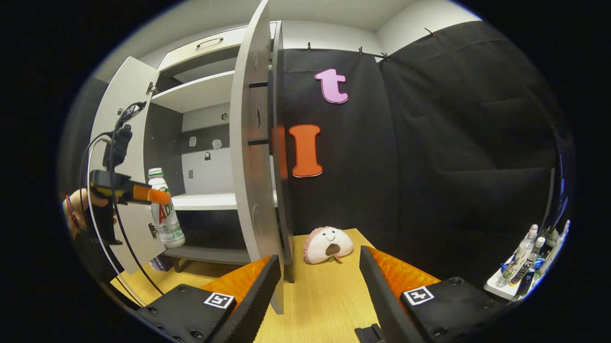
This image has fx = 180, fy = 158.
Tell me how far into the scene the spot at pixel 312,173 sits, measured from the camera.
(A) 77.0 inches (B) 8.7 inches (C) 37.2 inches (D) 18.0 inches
C
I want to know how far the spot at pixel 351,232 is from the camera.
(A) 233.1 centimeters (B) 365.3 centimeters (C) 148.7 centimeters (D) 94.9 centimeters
D
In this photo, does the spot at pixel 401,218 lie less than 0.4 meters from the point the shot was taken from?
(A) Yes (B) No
B
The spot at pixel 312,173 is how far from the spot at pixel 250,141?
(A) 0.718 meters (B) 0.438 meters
A
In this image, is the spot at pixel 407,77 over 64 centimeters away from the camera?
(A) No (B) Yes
B
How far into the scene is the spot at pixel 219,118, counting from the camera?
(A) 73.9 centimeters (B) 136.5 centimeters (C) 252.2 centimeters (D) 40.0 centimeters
A
